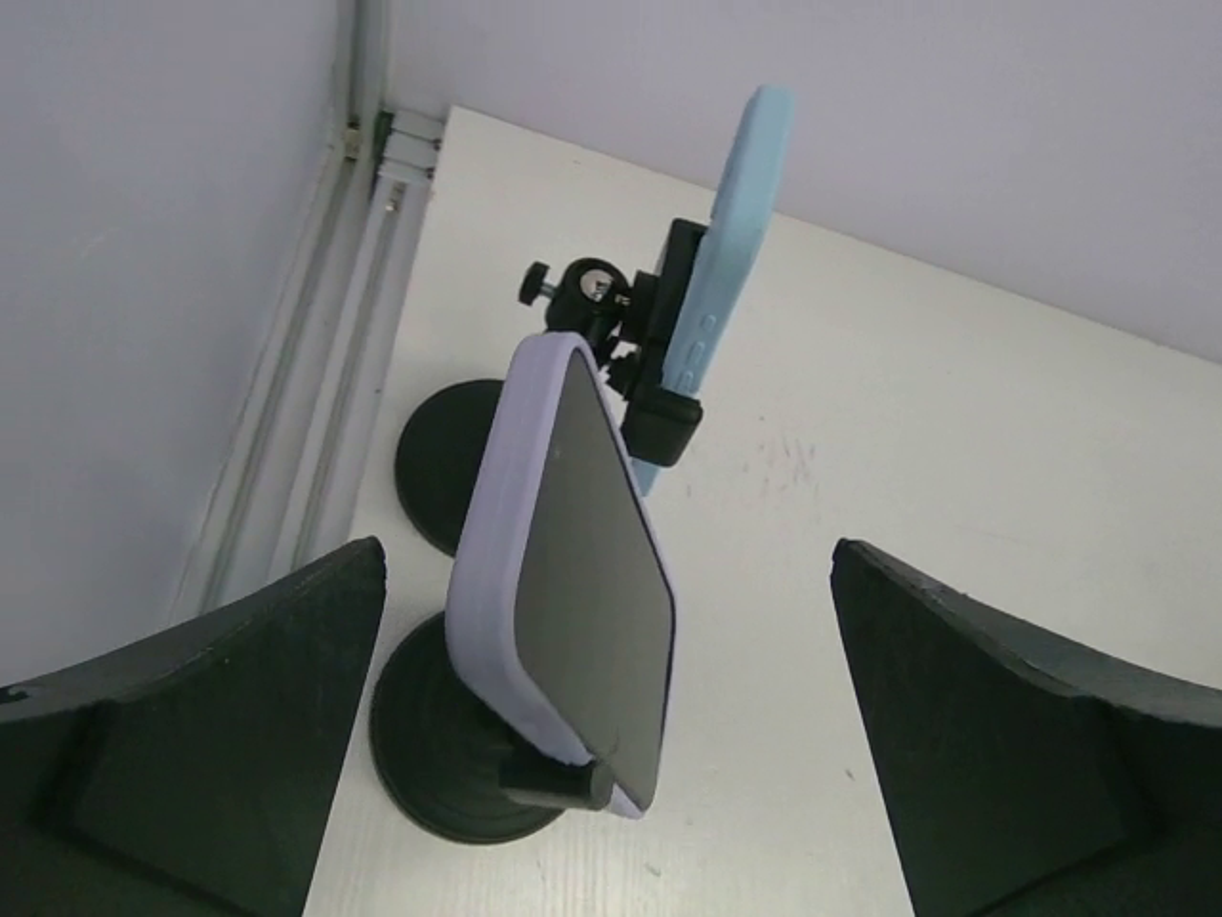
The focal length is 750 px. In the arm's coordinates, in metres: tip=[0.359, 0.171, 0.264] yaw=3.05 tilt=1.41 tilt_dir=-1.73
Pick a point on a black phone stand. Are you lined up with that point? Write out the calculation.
Black phone stand: pixel (451, 763)
Going straight down, the gripper lands at: (586, 578)
Error right in the image ≈ 0.012 m (measured parallel to the ground, though from here the point appears left of the landing spot)
Error up in the image ≈ -0.008 m
Image right, in the arm's axes = (cos(yaw), sin(yaw)) = (cos(3.05), sin(3.05)) = (-0.996, 0.091)
Image up, in the arm's axes = (-sin(yaw), cos(yaw)) = (-0.091, -0.996)
Move = error right · image right + error up · image up = 0.012 · (-0.996, 0.091) + (-0.008) · (-0.091, -0.996) = (-0.011, 0.009) m
Target = tip + move = (0.359, 0.171) + (-0.011, 0.009) = (0.348, 0.180) m
Length of the move = √((-0.011)² + 0.009²) = 0.014 m
Lined up (within 0.02 m)? 0.014 < 0.02, so yes
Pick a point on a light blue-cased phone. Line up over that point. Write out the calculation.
Light blue-cased phone: pixel (745, 201)
Going straight down, the gripper lands at: (586, 578)
Error right in the image ≈ 0.032 m
Error up in the image ≈ 0.097 m
Image right, in the arm's axes = (cos(yaw), sin(yaw)) = (cos(3.05), sin(3.05)) = (-0.996, 0.091)
Image up, in the arm's axes = (-sin(yaw), cos(yaw)) = (-0.091, -0.996)
Move = error right · image right + error up · image up = 0.032 · (-0.996, 0.091) + 0.097 · (-0.091, -0.996) = (-0.041, -0.094) m
Target = tip + move = (0.359, 0.171) + (-0.041, -0.094) = (0.318, 0.077) m
Length of the move = √((-0.041)² + (-0.094)²) = 0.103 m
Lined up before the move (within 0.02 m)? 0.103 ≥ 0.02, so no
